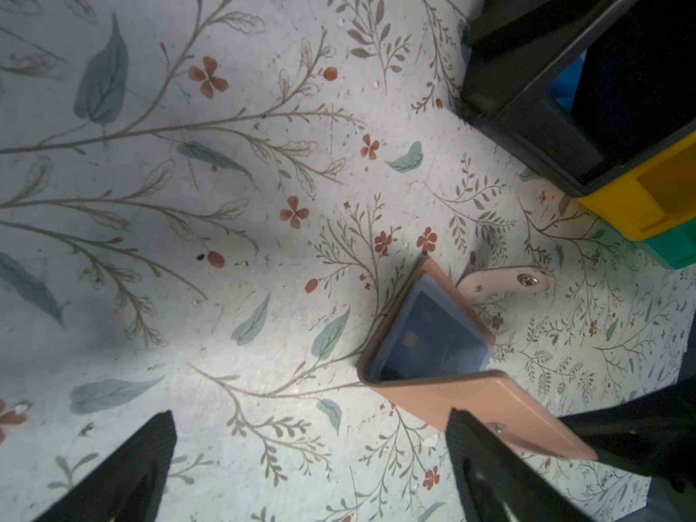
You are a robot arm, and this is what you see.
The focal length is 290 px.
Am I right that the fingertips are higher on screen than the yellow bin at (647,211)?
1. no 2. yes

1

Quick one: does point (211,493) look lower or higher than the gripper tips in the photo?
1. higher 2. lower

2

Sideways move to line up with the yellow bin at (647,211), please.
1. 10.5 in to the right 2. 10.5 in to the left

1

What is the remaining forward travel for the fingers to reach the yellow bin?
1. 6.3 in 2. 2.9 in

1

